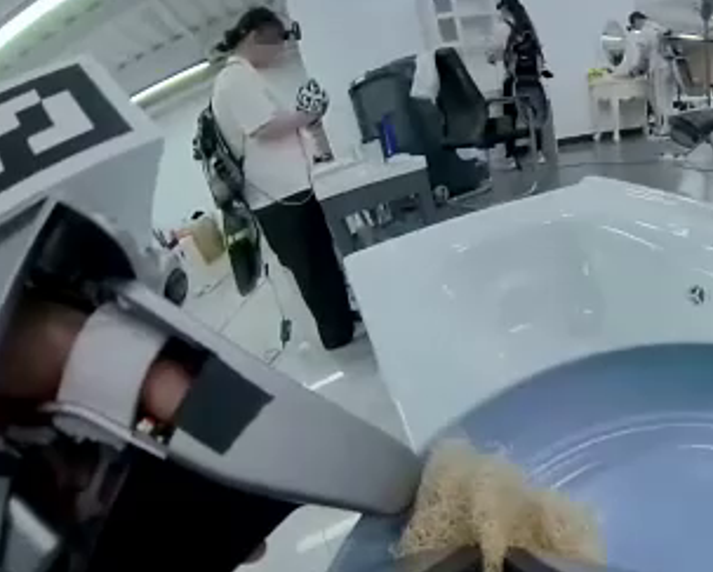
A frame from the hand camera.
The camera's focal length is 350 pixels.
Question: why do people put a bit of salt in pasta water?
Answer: It seasons the pasta while it cooks.

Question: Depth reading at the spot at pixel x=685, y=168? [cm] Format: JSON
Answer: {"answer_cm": 198}

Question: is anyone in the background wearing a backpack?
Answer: Yes, at least one person.

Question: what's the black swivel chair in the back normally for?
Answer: Sitting on, usually at a desk.

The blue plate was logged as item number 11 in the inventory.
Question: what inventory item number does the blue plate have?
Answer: The blue plate is item number 11.

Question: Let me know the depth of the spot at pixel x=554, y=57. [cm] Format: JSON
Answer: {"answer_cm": 318}

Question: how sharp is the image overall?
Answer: Fairly soft and a bit blurry.

